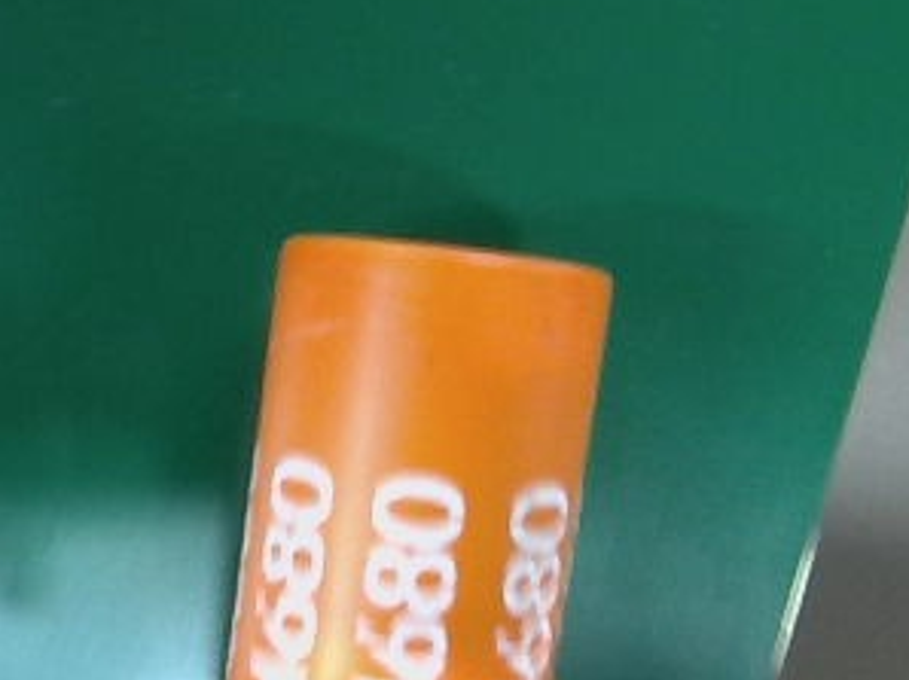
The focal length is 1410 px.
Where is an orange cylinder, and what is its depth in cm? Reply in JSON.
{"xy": [431, 370], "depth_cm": 17.3}
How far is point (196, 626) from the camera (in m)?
0.225
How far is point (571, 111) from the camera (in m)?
0.214
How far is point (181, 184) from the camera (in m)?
0.216
